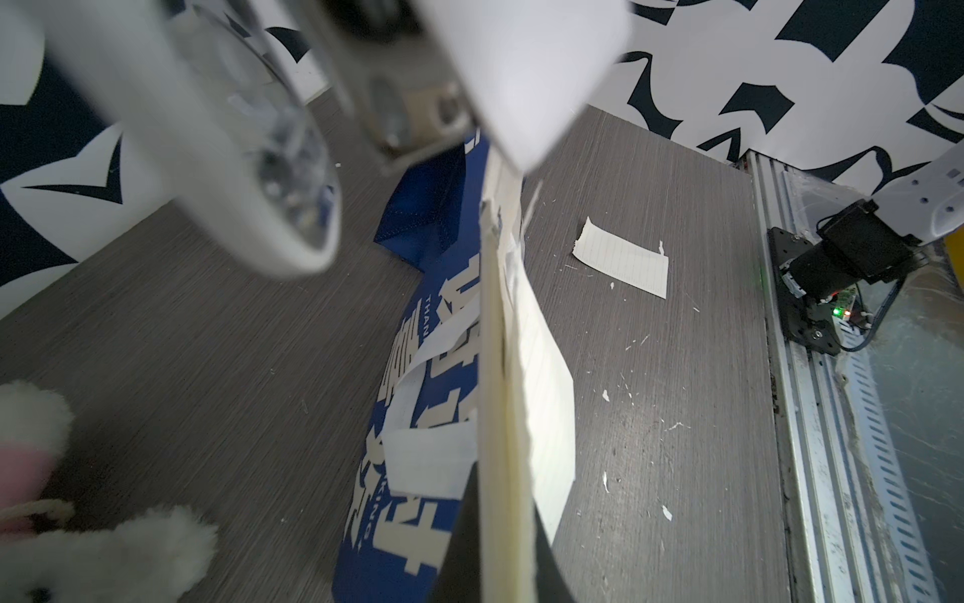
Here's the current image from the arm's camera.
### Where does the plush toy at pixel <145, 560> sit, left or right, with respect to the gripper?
left

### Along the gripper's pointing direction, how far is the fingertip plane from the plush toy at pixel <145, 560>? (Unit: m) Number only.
0.048

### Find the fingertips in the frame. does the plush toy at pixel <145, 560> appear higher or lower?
lower

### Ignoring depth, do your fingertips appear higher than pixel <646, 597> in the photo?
yes

